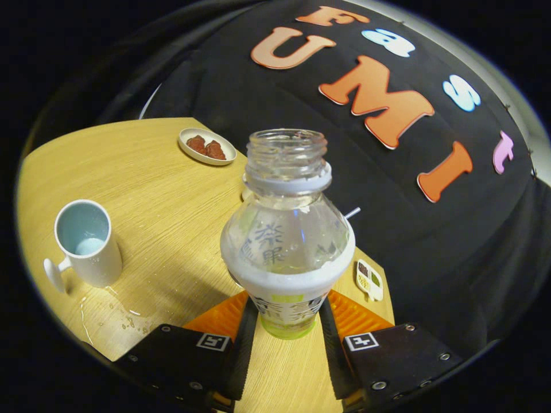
Question: Please verify whether the lens is less than 45 millimetres from the bottle located at (287,241).
Answer: No.

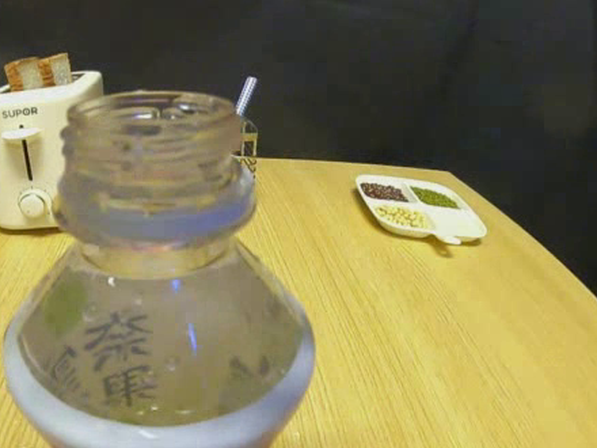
Question: Please verify whether the lens is less than 200 millimetres from the round wooden table located at (479,363).
Answer: No.

